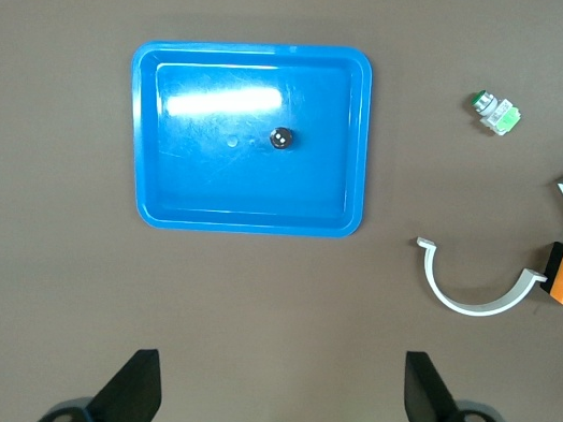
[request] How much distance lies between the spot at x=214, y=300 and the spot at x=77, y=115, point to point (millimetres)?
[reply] They're about 349 mm apart.
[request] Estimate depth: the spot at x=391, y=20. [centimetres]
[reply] The depth is 56.9 cm.
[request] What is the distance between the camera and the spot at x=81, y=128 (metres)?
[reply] About 0.647 m.
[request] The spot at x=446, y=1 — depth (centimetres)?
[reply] 55.6 cm.
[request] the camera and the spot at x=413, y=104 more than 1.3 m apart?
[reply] no
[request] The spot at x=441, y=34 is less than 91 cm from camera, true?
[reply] yes
